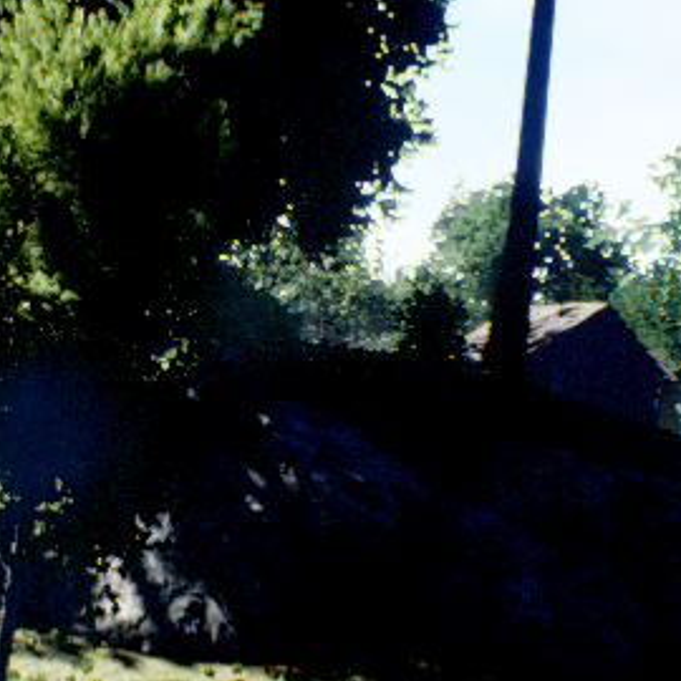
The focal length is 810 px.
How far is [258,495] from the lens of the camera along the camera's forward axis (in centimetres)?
908

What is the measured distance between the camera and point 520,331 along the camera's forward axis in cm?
1657

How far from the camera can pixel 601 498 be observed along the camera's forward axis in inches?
429

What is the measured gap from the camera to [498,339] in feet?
54.3

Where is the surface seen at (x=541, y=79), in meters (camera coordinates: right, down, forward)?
(3.71, -5.12, 17.34)

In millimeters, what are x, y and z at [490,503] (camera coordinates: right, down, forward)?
(1756, 2053, 10749)

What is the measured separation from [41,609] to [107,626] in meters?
0.75

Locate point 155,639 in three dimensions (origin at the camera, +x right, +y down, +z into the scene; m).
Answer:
(-1.70, 2.74, 7.12)

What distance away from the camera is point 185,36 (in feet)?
15.8

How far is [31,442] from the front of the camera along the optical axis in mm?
4416

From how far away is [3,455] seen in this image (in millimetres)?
4711

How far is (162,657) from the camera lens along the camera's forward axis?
707cm

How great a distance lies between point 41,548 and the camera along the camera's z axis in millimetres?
4184
